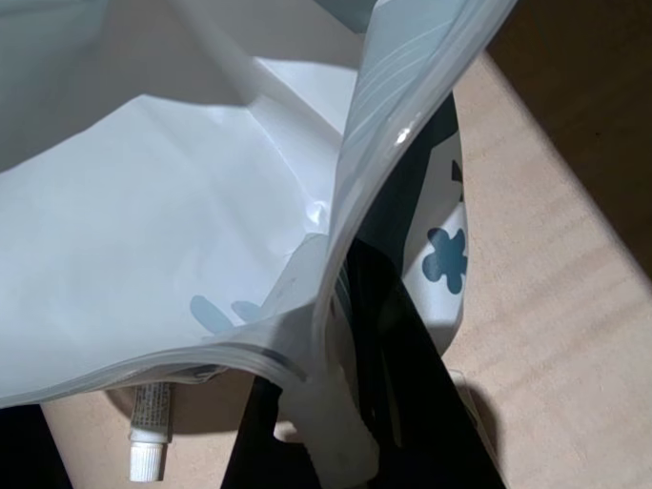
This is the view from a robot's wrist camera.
Tell me how far into the scene pixel (554, 133) sits, measured from the camera. Answer in inches. Digits only. Answer: 8.6
For this image, determine the depth of pixel (511, 181). Answer in inches. Digits only. Answer: 8.5
I'd like to know the distance between pixel (554, 133) and pixel (517, 175). Answer in inches. Digits only. Answer: 0.8
the depth at pixel (99, 412)? Answer in inches. Digits only. Answer: 8.0
Estimate the camera's range to pixel (548, 215). Answer in inches. Digits only. Answer: 8.3
Estimate how far from the lens pixel (517, 175) is. Answer in inches. Digits only. Answer: 8.5
